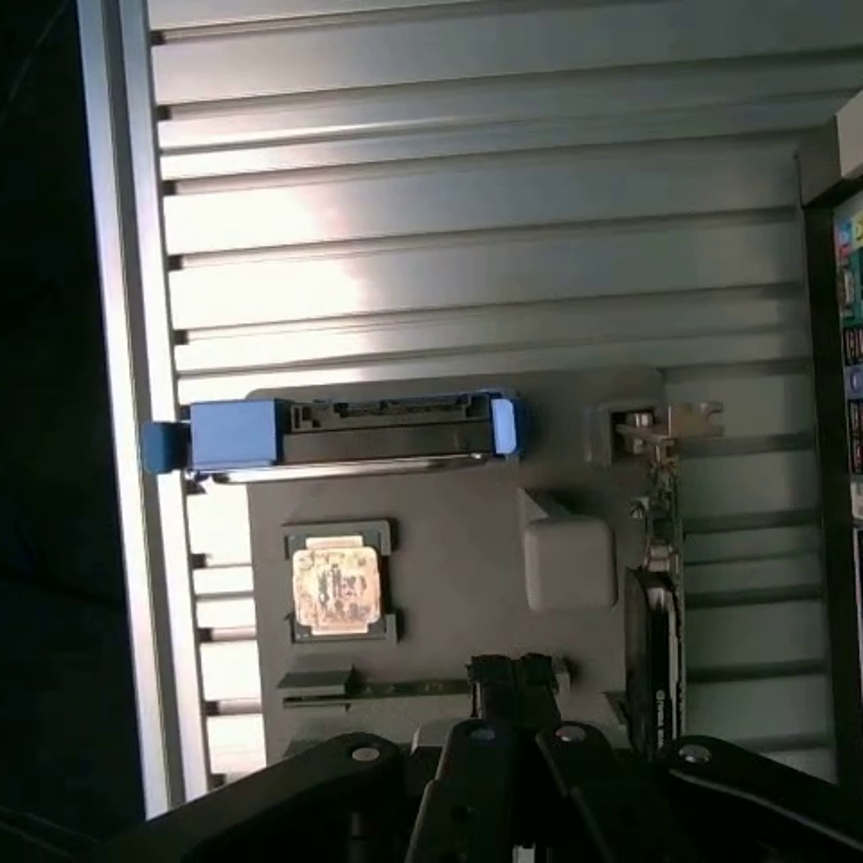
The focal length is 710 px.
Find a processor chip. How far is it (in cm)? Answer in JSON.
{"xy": [333, 570], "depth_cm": 35.2}
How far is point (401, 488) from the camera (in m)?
0.36
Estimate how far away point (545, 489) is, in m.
0.36
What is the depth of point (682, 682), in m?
0.29
